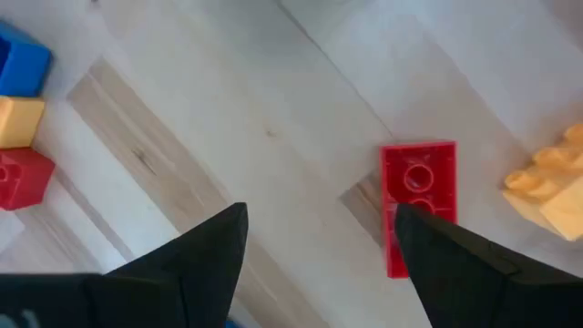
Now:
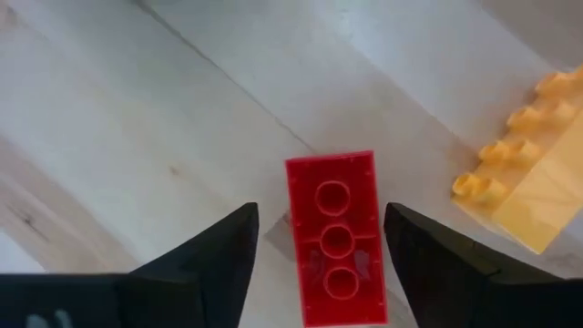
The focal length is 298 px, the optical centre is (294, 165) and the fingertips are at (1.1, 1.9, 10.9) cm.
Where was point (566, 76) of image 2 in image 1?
out of view
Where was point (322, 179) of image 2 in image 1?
[411, 163]
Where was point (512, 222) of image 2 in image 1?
[556, 216]
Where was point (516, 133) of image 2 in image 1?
[571, 145]
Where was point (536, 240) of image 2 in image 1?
[573, 231]
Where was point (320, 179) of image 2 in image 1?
[409, 162]
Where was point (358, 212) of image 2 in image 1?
[438, 190]
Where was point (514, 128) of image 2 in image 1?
[569, 140]
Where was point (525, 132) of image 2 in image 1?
[579, 146]
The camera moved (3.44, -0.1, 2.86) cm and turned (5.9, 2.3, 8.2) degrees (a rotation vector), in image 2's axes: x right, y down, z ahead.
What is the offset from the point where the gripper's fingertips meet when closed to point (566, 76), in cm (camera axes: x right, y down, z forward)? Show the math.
Match in image 1: out of view, so can't triangulate
Depth ≈ 10.5 cm
Right of the camera = (x - centre x) * depth / focal length = (566 - 294) * 10.5 / 298 = 9.6 cm
Down from the camera = (y - centre y) * depth / focal length = (76 - 165) * 10.5 / 298 = -3.1 cm
Offset = (right, down, depth) - fingertips = (9.6, -3.1, 10.5) - (1.1, 1.9, 10.9) = (8.5, -5.0, -0.4) cm
Would closing now pinch that exact spot? no
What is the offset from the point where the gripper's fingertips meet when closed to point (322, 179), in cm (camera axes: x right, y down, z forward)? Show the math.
Match in image 1: (411, 163)
Lens distortion: small
With the camera's turn undone = (411, 163) rotated by (-5.9, -2.3, -8.2) degrees = (398, 178)
Disparity in x = 398 - 322 = 76 px
Pixels from centre = 398 - 294 = 104 px
Depth = (focal length * move right - pixels from centre * move ahead) / disparity = (298 * 3.44 - 104 * 2.86) / 76 = (1025.12 - 297.44) / 76 = 727.68 / 76 = 9.6 cm
Right of the camera = (x - centre x) * depth / focal length = (322 - 294) * 9.6 / 298 = 0.9 cm
Down from the camera = (y - centre y) * depth / focal length = (179 - 165) * 9.6 / 298 = 0.5 cm
Offset = (right, down, depth) - fingertips = (0.9, 0.5, 9.6) - (1.1, 1.9, 10.9) = (-0.2, -1.4, -1.3) cm
Would closing now pinch that exact spot? maybe
